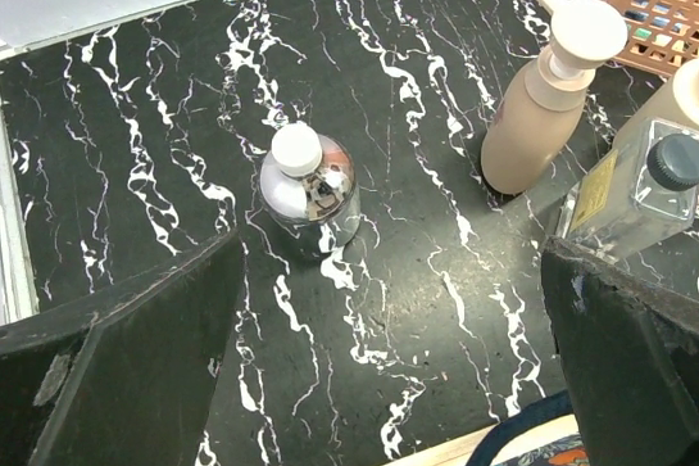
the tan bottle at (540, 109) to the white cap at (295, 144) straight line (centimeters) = 18.0
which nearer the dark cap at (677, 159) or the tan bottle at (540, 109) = dark cap
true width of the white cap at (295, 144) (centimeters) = 3.0
